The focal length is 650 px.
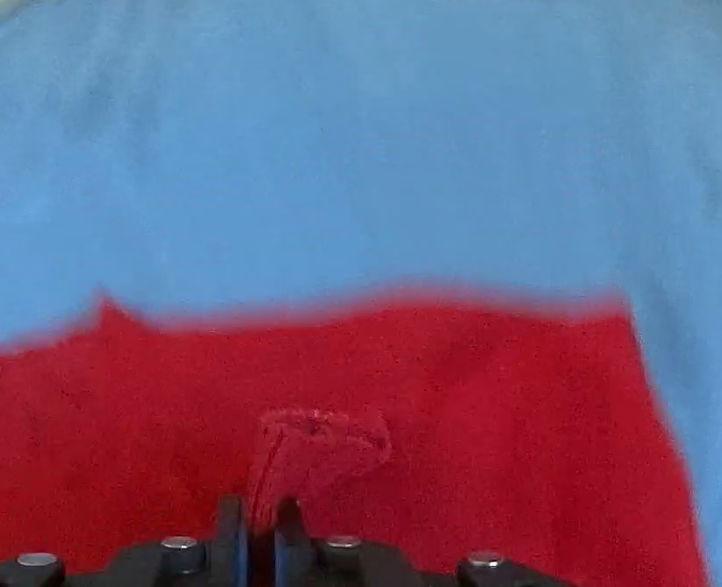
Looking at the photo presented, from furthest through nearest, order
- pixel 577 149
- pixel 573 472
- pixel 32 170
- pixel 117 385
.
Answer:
pixel 32 170 → pixel 577 149 → pixel 117 385 → pixel 573 472

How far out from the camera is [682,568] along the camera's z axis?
17.3 centimetres

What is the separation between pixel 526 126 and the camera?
37.8cm

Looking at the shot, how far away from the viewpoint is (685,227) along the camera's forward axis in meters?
0.289

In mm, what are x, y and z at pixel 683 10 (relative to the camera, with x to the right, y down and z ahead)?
(286, -251, 483)

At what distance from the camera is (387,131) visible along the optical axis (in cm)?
40.0

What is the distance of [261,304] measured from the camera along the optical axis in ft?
0.977

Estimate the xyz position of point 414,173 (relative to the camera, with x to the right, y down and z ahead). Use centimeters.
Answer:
(3.0, -6.6, 35.8)

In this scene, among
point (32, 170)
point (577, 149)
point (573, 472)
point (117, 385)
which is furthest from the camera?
point (32, 170)

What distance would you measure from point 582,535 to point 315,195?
23.3 centimetres

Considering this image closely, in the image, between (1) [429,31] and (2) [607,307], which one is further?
(1) [429,31]

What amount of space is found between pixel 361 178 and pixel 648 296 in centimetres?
17.1

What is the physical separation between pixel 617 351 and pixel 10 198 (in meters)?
0.428

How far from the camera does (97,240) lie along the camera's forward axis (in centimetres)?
37.0

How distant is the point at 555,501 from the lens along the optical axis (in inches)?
7.85

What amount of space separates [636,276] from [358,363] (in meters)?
0.129

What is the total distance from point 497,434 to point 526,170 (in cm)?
17.3

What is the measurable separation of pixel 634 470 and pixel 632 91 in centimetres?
28.3

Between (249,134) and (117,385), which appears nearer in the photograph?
(117,385)

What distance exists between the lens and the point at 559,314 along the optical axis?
0.257 m

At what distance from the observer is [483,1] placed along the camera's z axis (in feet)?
1.821

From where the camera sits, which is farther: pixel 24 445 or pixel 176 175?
pixel 176 175

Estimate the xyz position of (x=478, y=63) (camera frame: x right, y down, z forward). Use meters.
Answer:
(0.089, -0.168, 0.455)
